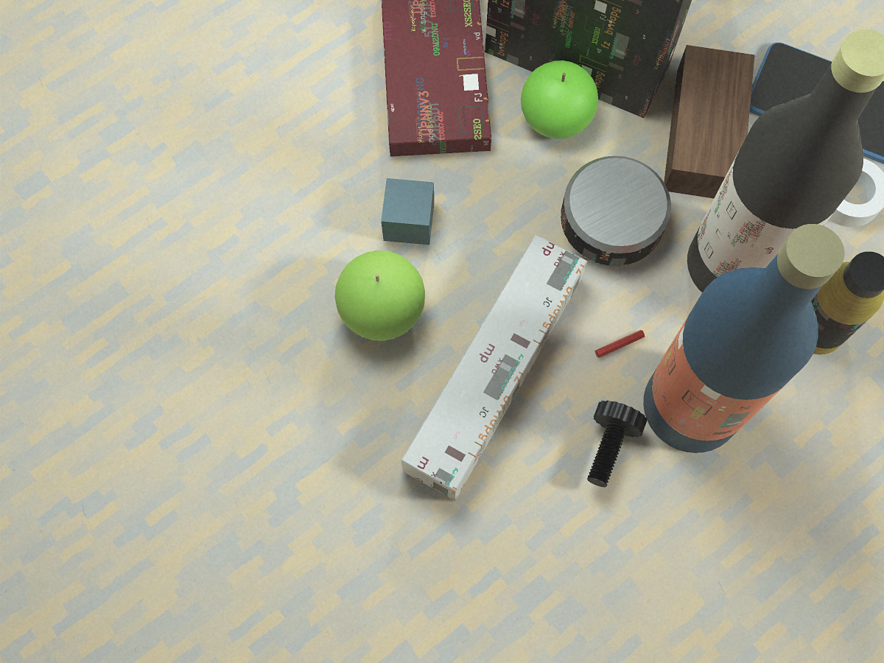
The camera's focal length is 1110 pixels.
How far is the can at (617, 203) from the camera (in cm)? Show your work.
True size ≈ 8.8 cm
Opposite edges: (602, 263), (629, 158)
Apparent size = √((629 - 602)² + (263 - 158)²) = 108 px
Depth = focal length · true size / apparent size = 1110 · 8.8 / 108 = 90.4 cm
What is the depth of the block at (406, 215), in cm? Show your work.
True size ≈ 5.0 cm
Opposite edges: (404, 242), (410, 181)
Apparent size = √((410 - 404)² + (242 - 181)²) = 61 px
Depth = focal length · true size / apparent size = 1110 · 5.0 / 61 = 91.0 cm
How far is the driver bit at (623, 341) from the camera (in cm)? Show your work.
True size ≈ 4.1 cm
Opposite edges: (596, 354), (643, 333)
Apparent size = √((643 - 596)² + (354 - 333)²) = 51 px
Depth = focal length · true size / apparent size = 1110 · 4.1 / 51 = 89.2 cm
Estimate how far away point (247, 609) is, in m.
0.809
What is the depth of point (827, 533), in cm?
82.6
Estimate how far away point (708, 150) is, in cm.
88.8
